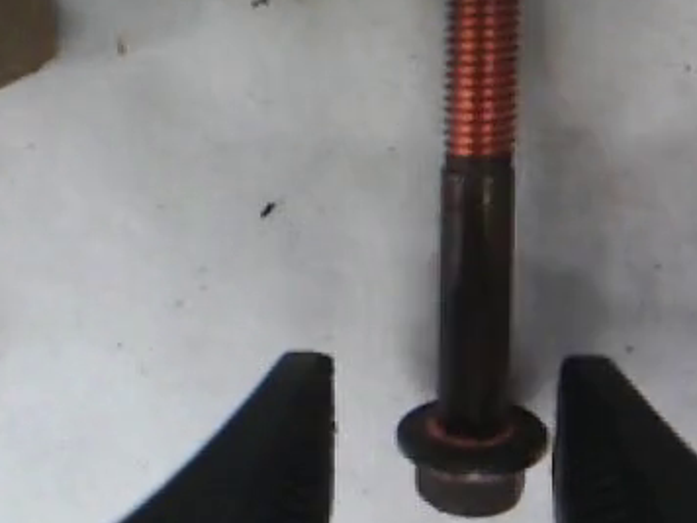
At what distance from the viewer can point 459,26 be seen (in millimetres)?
116

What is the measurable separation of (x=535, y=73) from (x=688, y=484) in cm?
5.7

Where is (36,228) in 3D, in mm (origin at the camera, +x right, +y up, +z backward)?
(-47, 5, -151)

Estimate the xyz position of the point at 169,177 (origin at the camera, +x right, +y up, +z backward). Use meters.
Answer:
(-0.026, 0.012, -0.142)

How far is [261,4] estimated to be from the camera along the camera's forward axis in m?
0.13

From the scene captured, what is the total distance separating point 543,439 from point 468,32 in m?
0.06

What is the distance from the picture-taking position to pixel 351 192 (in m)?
0.14

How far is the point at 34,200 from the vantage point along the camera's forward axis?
0.15m

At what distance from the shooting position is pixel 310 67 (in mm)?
130

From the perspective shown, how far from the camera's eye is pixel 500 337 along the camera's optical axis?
127mm

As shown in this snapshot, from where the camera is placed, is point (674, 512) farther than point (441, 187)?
No

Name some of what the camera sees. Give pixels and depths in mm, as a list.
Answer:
- bolt (478, 243): 122 mm

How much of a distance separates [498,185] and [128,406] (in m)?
0.07

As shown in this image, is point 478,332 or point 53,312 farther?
point 53,312

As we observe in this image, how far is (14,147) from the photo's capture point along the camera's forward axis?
147 millimetres

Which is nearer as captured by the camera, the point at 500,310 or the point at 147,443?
the point at 500,310

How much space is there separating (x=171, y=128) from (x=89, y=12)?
0.064 ft

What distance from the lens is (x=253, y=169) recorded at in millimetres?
138
